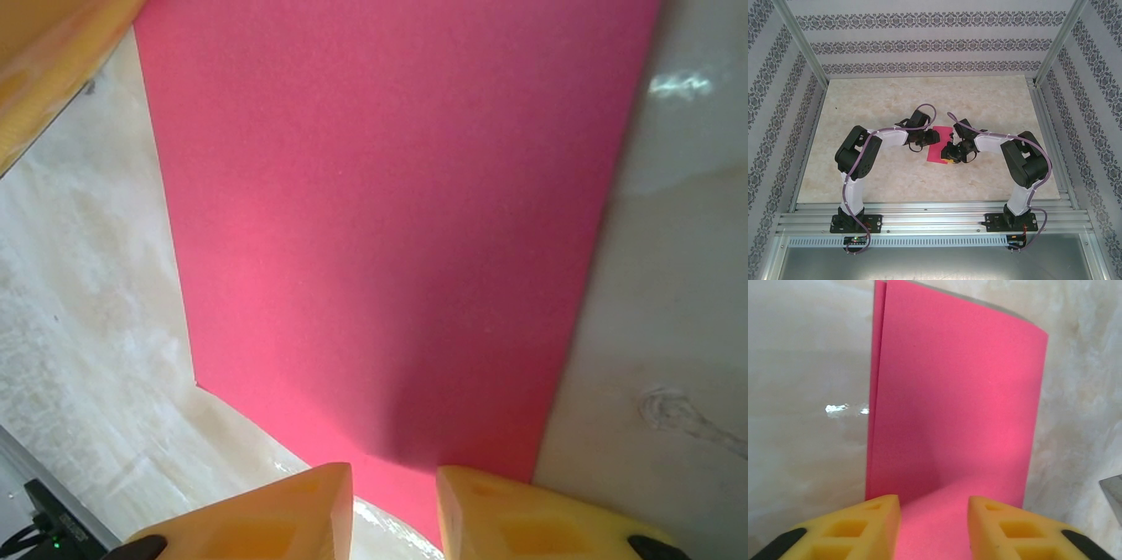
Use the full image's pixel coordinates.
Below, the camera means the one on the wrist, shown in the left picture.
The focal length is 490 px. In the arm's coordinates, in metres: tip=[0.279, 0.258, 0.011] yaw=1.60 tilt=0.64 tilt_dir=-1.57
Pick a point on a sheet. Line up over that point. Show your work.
Sheet: pixel (397, 223)
Spot straight below the gripper: (411, 473)
Error right in the image ≈ -0.002 m
Error up in the image ≈ 0.051 m
Image right, in the arm's axes = (cos(yaw), sin(yaw)) = (cos(1.60), sin(1.60)) = (-0.029, 1.000)
Image up, in the arm's axes = (-sin(yaw), cos(yaw)) = (-1.000, -0.029)
Move = error right × image right + error up × image up = -0.002 × (-0.029, 1.000) + 0.051 × (-1.000, -0.029) = (-0.051, -0.003) m
Target = tip + move = (0.279, 0.258) + (-0.051, -0.003) = (0.228, 0.255) m
Length of the move = √((-0.051)² + (-0.003)²) = 0.051 m
Lined up before moving (within 0.02 m)? 0.051 ≥ 0.02, so no
